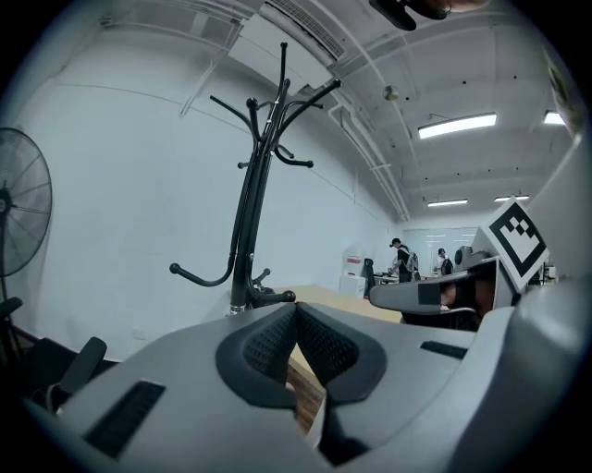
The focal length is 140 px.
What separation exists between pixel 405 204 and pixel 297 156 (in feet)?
13.57

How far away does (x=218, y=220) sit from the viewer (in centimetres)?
98.4

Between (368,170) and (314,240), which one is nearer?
(314,240)

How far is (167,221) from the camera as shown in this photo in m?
0.74

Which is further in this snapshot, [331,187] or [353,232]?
[353,232]

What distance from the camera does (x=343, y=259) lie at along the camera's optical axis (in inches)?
85.17

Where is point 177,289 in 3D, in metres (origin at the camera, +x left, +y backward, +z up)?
(0.821, -0.760, -0.385)

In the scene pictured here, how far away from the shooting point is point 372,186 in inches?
120.38

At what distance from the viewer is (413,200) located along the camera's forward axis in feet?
13.86

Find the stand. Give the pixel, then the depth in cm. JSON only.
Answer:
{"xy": [252, 213], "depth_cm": 29.5}

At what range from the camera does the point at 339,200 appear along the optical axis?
208.7 centimetres

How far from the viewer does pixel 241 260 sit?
274 mm

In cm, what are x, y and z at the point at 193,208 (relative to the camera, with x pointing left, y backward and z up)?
(72.3, -85.7, 18.4)

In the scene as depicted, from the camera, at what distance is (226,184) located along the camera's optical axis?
1016mm

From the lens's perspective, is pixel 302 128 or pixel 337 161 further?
pixel 337 161

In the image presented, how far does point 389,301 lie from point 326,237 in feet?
5.88

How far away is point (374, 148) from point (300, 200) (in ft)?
5.01

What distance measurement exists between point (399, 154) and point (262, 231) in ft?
12.90
